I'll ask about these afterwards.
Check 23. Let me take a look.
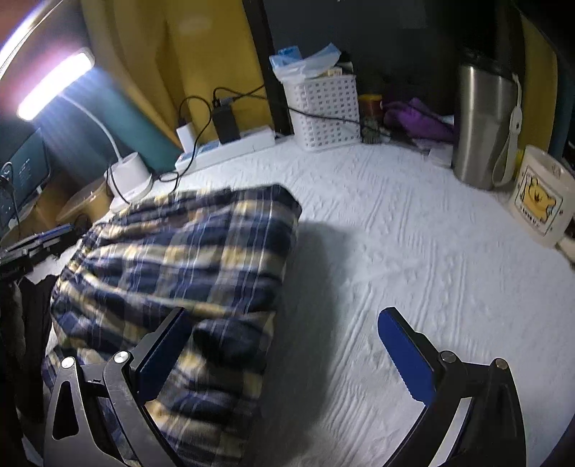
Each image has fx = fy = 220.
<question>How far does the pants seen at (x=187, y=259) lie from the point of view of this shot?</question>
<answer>Approx. 14.5cm</answer>
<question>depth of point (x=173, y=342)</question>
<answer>Approx. 8.4cm</answer>
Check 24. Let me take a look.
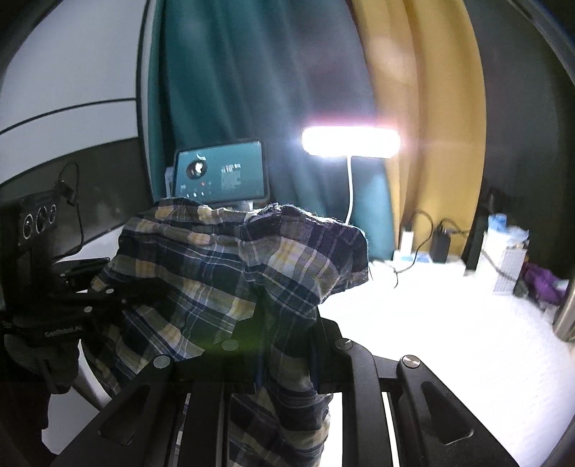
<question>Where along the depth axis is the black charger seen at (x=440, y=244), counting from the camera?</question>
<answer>Approx. 41.9cm</answer>
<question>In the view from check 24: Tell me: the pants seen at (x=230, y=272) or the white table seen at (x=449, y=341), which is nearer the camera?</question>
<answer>The pants</answer>
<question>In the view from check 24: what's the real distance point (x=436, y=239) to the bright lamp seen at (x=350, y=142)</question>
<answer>Approx. 31.1cm</answer>
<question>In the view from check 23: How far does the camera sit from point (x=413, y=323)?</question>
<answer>Approx. 12.7cm</answer>
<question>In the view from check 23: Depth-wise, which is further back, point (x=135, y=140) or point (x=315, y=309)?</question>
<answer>Point (x=135, y=140)</answer>
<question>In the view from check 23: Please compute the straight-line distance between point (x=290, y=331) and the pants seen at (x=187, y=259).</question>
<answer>Approx. 8.8cm</answer>
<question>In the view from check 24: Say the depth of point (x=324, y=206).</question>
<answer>Approx. 52.7cm</answer>
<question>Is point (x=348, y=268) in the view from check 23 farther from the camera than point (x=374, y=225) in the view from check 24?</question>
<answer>Nope</answer>
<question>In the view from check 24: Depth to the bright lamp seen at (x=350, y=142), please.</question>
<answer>Approx. 30.4cm</answer>
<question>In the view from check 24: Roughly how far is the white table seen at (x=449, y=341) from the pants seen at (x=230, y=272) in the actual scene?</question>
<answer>Approx. 36.4cm</answer>
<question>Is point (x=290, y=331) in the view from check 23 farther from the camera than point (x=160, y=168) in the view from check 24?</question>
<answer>Nope</answer>
